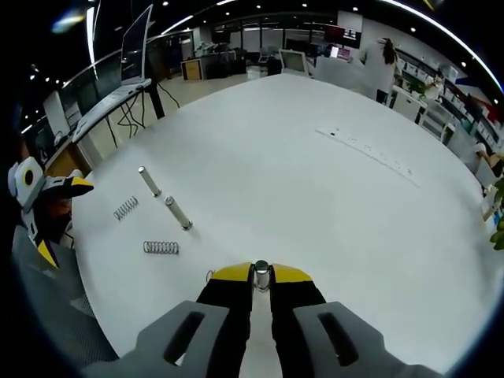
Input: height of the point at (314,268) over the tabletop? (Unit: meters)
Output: Measured up from the tabletop, the point at (314,268) is at 0.000 metres.
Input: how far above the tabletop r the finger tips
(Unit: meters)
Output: The fingertips are 0.053 metres off the tabletop.
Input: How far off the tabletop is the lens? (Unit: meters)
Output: The lens's height over the tabletop is 0.189 metres.
